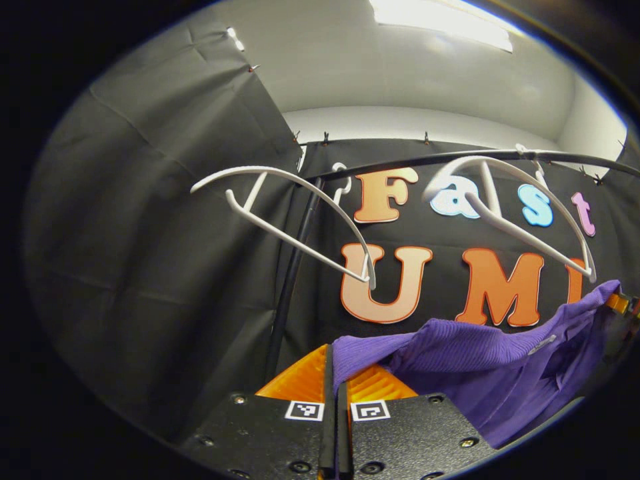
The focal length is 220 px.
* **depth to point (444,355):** 0.102 metres
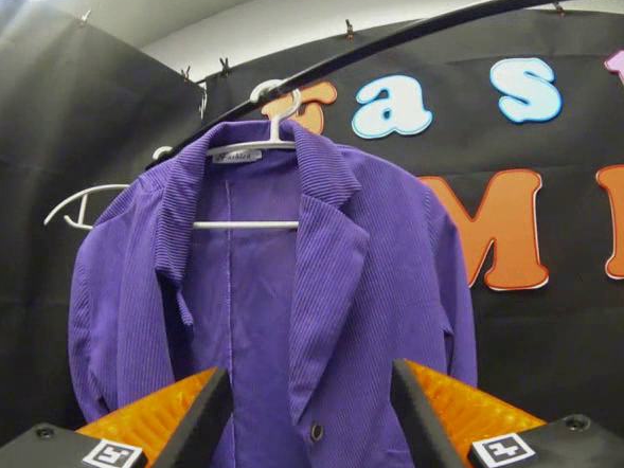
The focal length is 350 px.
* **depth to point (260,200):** 0.391 metres
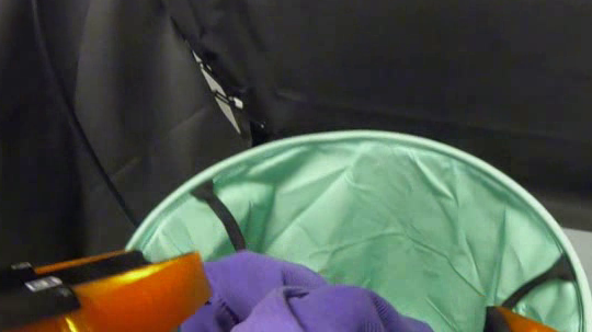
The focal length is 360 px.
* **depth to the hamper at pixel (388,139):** 0.357 metres
